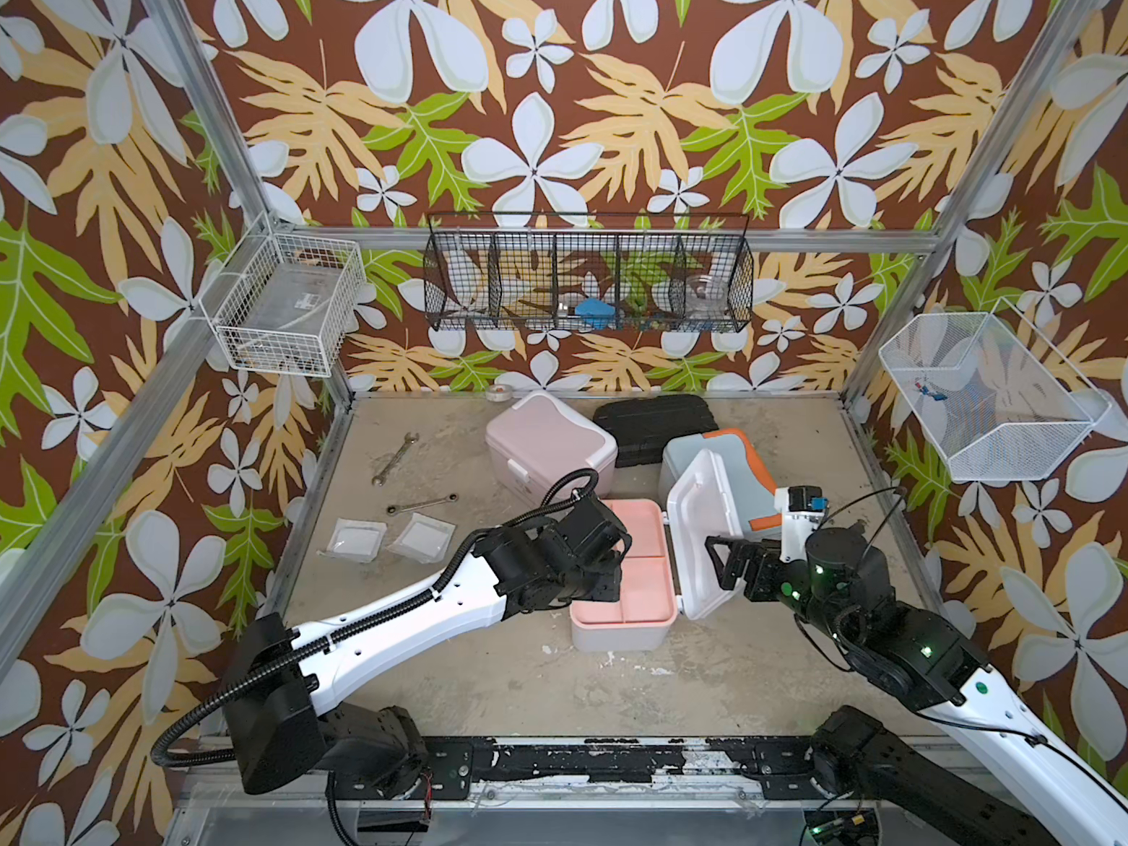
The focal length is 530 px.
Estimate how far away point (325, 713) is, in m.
0.433
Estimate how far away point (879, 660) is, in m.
0.496
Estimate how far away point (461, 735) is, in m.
0.792
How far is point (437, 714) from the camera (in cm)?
80.9
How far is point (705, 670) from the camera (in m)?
0.852
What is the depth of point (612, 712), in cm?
81.5
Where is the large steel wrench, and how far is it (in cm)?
(377, 480), 108.3 cm
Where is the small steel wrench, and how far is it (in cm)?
(391, 511), 103.7 cm
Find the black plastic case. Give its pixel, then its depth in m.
(639, 439), 0.982 m
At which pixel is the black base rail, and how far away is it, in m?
(450, 767), 0.760 m
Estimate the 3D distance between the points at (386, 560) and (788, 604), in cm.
68.9
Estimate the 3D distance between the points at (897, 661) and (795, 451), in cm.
70.2
